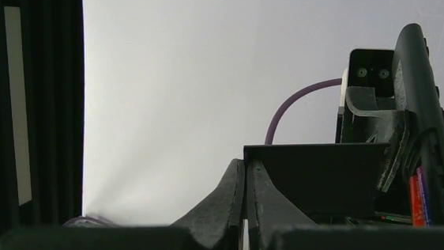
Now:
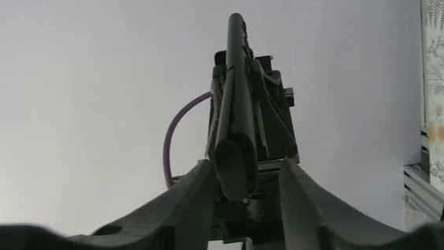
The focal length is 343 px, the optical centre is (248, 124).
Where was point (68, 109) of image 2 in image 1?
[182, 39]
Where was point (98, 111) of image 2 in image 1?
[209, 51]
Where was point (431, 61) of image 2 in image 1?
out of view
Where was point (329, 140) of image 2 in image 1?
hidden
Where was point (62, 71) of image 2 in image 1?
[189, 0]
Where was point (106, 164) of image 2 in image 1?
[199, 104]
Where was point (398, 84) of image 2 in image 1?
out of view
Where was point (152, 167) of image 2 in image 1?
[241, 123]
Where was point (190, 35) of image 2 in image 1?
[329, 2]
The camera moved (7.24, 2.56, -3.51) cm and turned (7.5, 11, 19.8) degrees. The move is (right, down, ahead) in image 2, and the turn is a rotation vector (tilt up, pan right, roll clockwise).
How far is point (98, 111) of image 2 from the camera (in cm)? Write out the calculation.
Same point in image 1: (209, 51)
Lens distortion: small
Corrected for the turn = (209, 51) rotated by (-7.5, -11, -19.8) degrees = (127, 123)
Shift in x = 127 − 98 = 29 px
Pixels from centre = 127 − 248 = -121 px
Depth = (focal length × move right − pixels from centre × move ahead) / shift = (343 × 7.24 − (-121) × (-3.51)) / 29 = (2483.32 − 424.71) / 29 = 2058.61 / 29 = 71.0 cm
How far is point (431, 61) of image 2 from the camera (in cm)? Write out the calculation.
Same point in image 1: out of view, so can't triangulate
Depth by eye ≈ 55.7 cm
